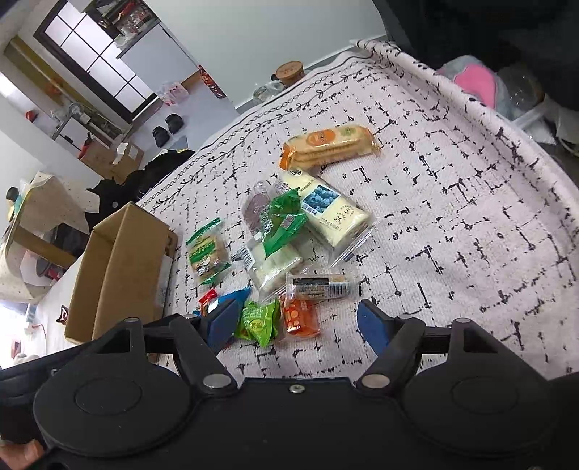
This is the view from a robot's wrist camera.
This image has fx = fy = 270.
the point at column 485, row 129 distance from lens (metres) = 0.17
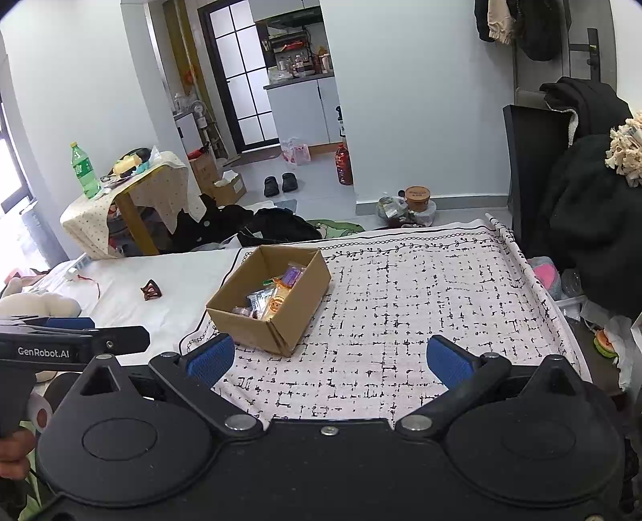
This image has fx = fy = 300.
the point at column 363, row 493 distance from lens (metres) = 0.04
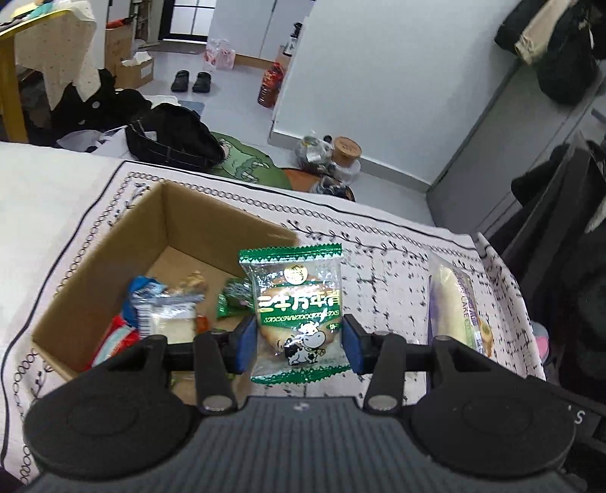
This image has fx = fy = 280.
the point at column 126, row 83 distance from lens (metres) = 1.19
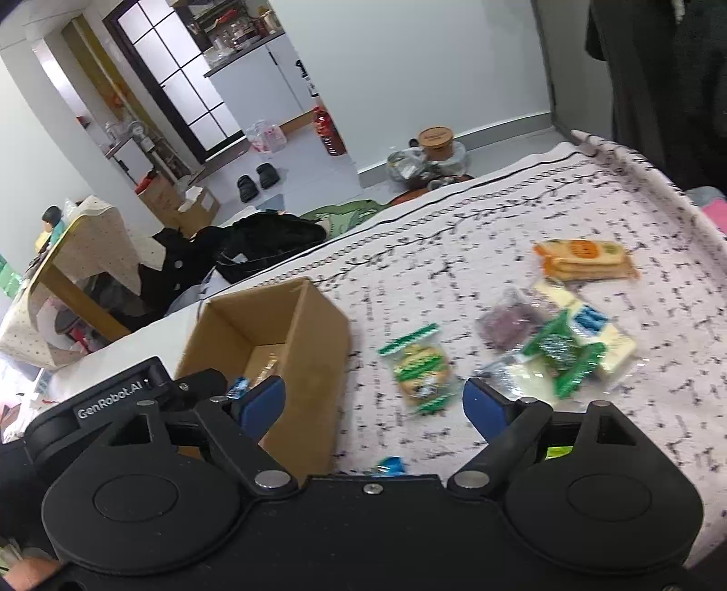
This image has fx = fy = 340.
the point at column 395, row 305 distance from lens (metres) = 0.36
